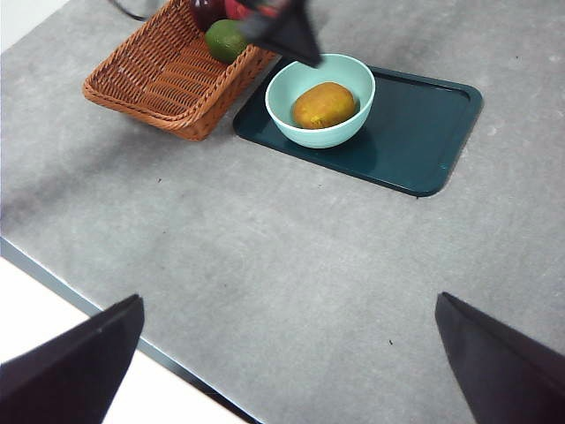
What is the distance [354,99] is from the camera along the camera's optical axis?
1.521ft

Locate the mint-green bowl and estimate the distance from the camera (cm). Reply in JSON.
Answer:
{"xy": [320, 136], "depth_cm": 42.2}

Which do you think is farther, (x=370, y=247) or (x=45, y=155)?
(x=45, y=155)

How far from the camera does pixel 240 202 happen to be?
44.5 cm

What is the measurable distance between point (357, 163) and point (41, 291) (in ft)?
1.215

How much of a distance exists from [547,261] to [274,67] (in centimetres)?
40.4

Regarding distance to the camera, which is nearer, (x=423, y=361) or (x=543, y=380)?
(x=543, y=380)

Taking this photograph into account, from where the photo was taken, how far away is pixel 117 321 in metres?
0.106

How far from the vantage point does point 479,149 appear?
1.400 ft

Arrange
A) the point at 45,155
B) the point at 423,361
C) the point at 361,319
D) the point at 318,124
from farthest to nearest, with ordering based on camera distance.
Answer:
the point at 45,155, the point at 318,124, the point at 361,319, the point at 423,361

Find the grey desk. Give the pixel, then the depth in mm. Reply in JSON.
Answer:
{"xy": [266, 248], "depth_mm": 408}

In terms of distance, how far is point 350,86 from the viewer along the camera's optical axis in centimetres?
46.9

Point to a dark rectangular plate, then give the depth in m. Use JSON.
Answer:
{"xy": [415, 132], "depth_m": 0.450}

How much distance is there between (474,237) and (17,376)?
1.230 feet

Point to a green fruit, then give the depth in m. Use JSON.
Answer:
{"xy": [225, 37], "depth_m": 0.523}

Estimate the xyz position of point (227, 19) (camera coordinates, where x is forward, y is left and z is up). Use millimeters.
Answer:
(541, 84, 258)

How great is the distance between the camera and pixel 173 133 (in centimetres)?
52.1

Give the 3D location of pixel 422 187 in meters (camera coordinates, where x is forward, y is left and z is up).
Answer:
(0.408, -0.136, 0.024)

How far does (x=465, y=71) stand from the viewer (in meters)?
0.490

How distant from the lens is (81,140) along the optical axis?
548mm

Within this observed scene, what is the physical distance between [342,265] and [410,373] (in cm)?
11.0

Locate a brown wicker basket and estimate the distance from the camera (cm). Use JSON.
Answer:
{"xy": [169, 74], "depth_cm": 57.8}

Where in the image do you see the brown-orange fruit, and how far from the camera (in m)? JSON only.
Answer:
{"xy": [324, 105], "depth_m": 0.443}
